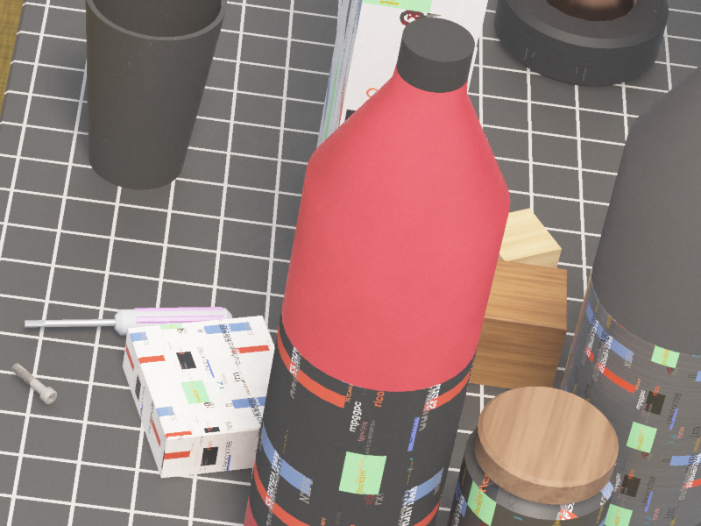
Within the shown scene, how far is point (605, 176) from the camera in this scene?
1.65 m

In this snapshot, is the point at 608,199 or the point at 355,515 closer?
the point at 355,515

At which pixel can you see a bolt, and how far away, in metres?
[44, 391], 1.437 metres

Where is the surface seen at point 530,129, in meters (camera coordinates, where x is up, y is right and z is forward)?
(0.076, 0.103, 1.668)

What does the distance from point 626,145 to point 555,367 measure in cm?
22.8

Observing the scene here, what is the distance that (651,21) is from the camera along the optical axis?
5.597 feet

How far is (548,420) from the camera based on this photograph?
1.32 m

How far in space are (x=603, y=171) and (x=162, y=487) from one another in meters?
0.37

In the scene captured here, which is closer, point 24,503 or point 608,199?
point 24,503

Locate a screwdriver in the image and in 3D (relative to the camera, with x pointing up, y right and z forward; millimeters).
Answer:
[142, 318], at (-28, -105, 1478)

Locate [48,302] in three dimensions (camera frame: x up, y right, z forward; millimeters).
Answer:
(-20, -155, 1497)

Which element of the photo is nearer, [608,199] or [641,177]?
[641,177]

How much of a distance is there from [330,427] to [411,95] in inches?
6.55

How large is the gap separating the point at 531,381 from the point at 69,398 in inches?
9.32

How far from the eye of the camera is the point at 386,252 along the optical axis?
1.20m

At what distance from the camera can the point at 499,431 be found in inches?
51.64

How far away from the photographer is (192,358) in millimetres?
1440

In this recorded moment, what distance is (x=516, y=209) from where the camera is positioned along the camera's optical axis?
1.61 meters

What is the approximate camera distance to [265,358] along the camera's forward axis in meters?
1.45
